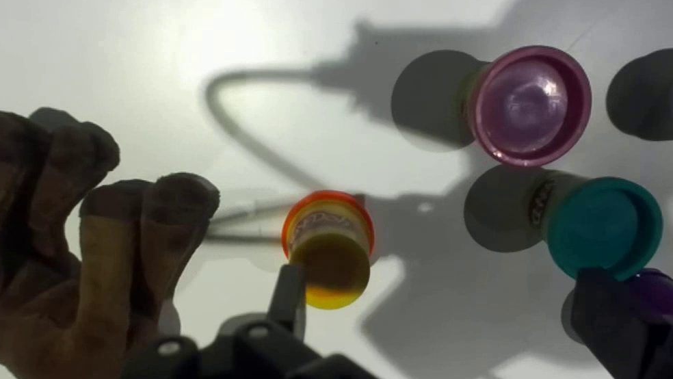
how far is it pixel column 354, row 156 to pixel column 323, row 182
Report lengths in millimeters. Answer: 22mm
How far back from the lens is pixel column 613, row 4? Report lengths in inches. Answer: 10.1in
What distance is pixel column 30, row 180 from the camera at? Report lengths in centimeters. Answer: 24.0cm
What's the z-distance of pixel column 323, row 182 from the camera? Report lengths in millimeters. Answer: 276mm
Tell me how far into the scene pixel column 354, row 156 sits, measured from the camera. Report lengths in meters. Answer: 0.273m
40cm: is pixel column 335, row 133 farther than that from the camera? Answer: no
